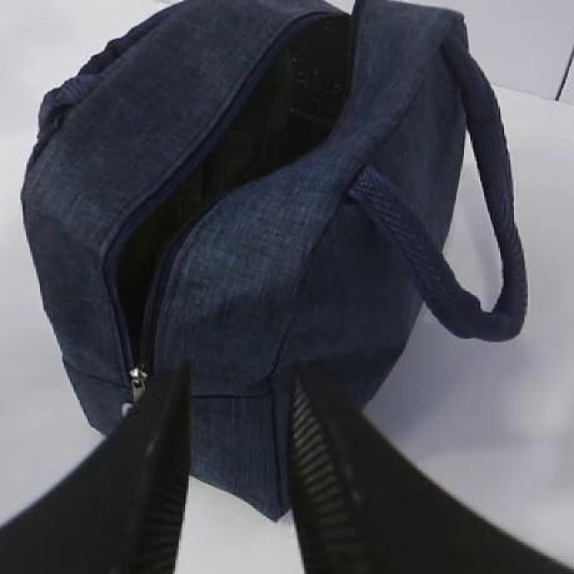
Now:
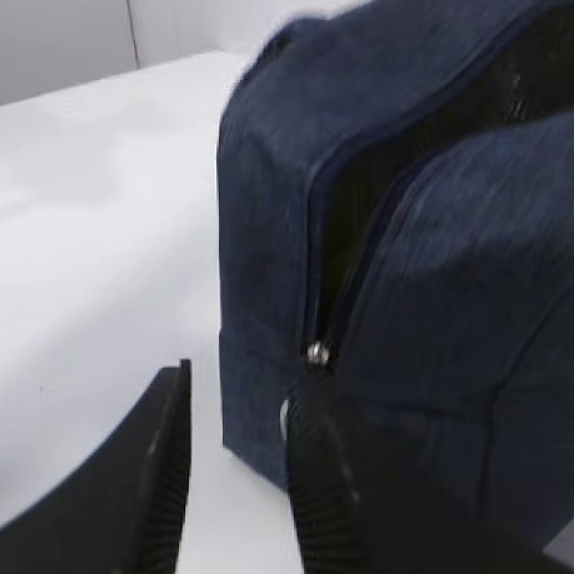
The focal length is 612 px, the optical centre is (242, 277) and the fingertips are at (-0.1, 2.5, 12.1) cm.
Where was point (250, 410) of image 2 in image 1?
[101, 409]
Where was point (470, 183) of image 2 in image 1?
[219, 250]
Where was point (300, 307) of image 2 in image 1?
[118, 345]
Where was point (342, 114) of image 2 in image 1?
[120, 189]
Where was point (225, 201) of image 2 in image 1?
[41, 268]
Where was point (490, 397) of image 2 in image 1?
[266, 381]
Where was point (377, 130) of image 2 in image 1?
[149, 201]
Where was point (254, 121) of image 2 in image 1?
[48, 204]
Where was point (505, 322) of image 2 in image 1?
[259, 343]
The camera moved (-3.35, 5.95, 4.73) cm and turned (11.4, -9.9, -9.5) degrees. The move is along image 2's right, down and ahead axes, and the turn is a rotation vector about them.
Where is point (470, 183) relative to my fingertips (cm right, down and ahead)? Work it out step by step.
Match in image 1: (219, 250)
Lens distortion: small
Without the rotation = (219, 250) rotated by (-11.4, 9.9, 9.5) degrees = (320, 378)
Parallax in y = 378 - 183 = 195 px
Pixels from centre = 378 - 277 = 101 px
Depth = (focal length * move down - pixels from centre * move ahead) / parallax = (612 * 5.95 - 101 * 4.73) / 195 = (3641.4 - 477.73) / 195 = 3163.67 / 195 = 16.2 cm
Right of the camera = (x - centre x) * depth / focal length = (470 - 242) * 16.2 / 612 = 6.0 cm
Down from the camera = (y - centre y) * depth / focal length = (183 - 277) * 16.2 / 612 = -2.5 cm
From the fingertips = (right, down, depth) - fingertips = (6.0, -2.5, 16.2) - (-0.1, 2.5, 12.1) = (6.1, -5.0, 4.1) cm
Between the fingers? no
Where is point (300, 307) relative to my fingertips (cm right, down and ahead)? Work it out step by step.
Match in image 1: (118, 345)
Lens distortion: small
Without the rotation = (118, 345) rotated by (-11.4, 9.9, 9.5) degrees = (203, 456)
Parallax in y = 456 - 307 = 149 px
Pixels from centre = 456 - 277 = 179 px
Depth = (focal length * move down - pixels from centre * move ahead) / parallax = (612 * 5.95 - 179 * 4.73) / 149 = (3641.4 - 846.67) / 149 = 2794.73 / 149 = 18.8 cm
Right of the camera = (x - centre x) * depth / focal length = (300 - 242) * 18.8 / 612 = 1.8 cm
Down from the camera = (y - centre y) * depth / focal length = (307 - 277) * 18.8 / 612 = 0.9 cm
From the fingertips = (right, down, depth) - fingertips = (1.8, 0.9, 18.8) - (-0.1, 2.5, 12.1) = (1.9, -1.6, 6.7) cm
Between the fingers? no
